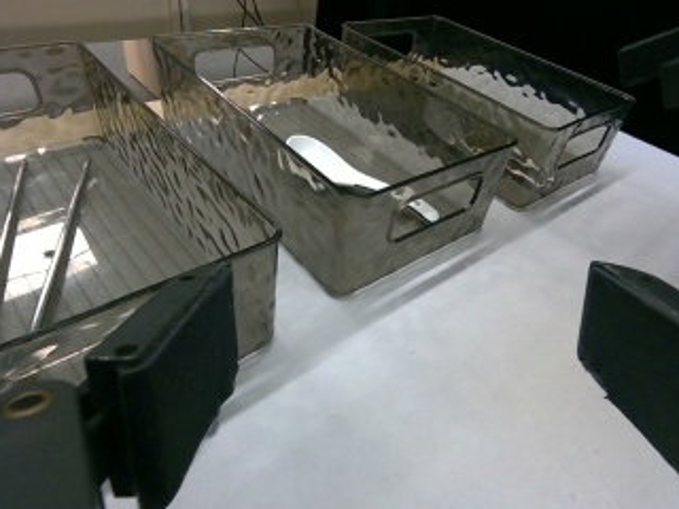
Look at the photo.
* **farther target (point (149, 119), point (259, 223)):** Point (149, 119).
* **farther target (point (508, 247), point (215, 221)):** Point (508, 247).
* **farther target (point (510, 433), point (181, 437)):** Point (510, 433).
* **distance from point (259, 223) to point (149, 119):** 12.1 cm.
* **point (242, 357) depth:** 24.4 cm.
